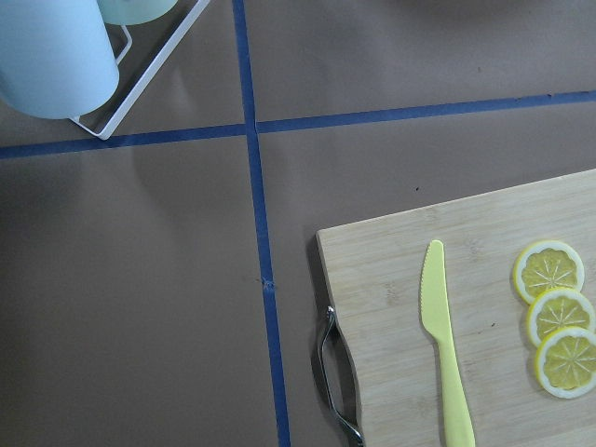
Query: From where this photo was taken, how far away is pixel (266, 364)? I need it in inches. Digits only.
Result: 14.1
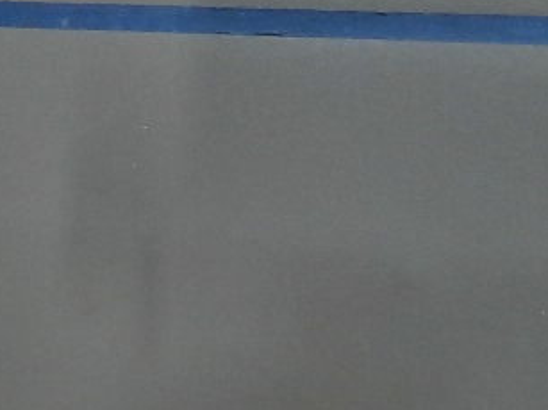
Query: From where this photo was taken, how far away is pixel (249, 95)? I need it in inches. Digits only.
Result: 11.9
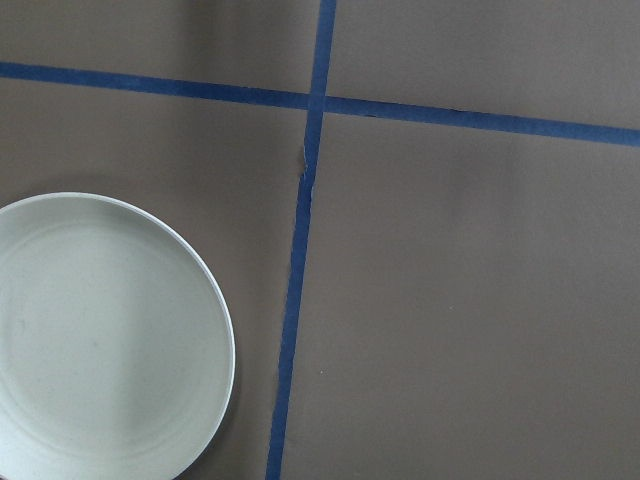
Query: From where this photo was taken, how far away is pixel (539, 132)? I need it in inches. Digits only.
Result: 11.5
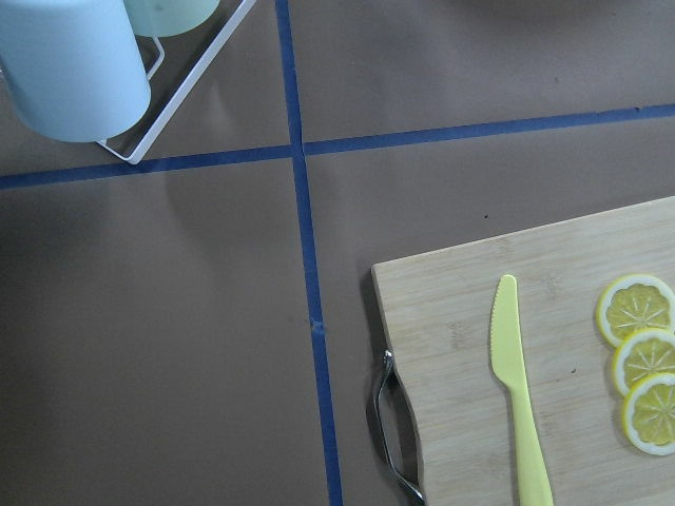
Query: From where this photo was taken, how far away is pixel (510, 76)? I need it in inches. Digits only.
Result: 15.1
